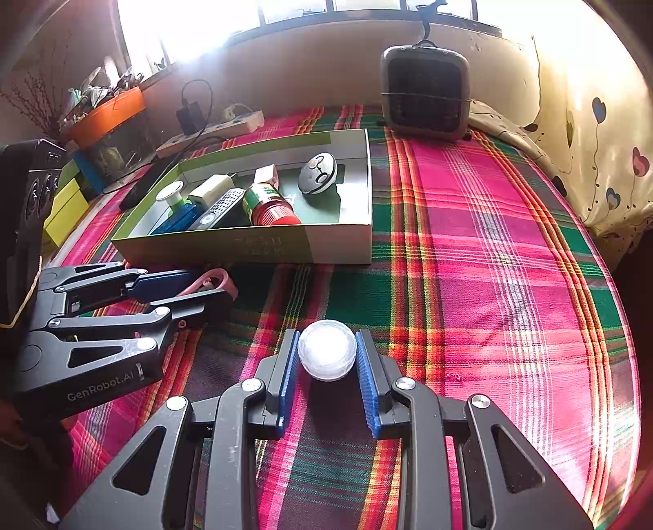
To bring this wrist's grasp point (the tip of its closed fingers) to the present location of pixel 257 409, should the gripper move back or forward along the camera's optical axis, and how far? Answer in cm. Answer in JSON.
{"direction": "back", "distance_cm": 5.9}

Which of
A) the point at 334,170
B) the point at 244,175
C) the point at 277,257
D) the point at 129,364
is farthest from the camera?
the point at 244,175

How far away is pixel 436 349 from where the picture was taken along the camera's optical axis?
0.119 meters

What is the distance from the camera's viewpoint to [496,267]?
0.144 m

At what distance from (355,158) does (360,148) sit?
0.044ft

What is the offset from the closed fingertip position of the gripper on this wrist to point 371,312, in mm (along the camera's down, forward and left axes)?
(-15, 10, -25)

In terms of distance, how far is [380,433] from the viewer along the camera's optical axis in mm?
65

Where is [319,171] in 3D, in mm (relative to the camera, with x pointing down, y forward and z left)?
(-89, 207, 5)

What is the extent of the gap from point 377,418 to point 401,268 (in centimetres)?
10.4

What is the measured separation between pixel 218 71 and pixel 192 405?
2.037 ft

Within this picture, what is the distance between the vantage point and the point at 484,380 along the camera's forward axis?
0.102m

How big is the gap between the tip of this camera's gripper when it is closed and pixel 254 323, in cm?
4.7

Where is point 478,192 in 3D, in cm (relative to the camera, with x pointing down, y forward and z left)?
(-7.8, 19.9, -14.7)

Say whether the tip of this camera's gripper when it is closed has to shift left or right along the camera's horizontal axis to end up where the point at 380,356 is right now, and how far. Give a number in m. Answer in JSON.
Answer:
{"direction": "right", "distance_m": 0.021}

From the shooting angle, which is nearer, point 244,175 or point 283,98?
point 244,175

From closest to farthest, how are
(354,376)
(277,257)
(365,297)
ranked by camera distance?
(354,376)
(365,297)
(277,257)

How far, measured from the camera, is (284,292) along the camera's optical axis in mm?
157

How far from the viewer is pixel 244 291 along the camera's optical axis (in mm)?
162

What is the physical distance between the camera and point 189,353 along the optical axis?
13.7cm

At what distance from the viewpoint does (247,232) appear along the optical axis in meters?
0.151

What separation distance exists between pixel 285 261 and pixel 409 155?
19.5 centimetres

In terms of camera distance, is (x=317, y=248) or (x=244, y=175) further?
(x=244, y=175)

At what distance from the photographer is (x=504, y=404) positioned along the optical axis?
0.091 m

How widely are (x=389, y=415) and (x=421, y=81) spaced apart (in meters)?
0.335

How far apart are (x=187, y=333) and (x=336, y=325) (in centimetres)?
10.2

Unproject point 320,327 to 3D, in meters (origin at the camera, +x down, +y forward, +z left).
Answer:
(0.025, 0.117, 0.002)

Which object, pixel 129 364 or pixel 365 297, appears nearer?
pixel 129 364
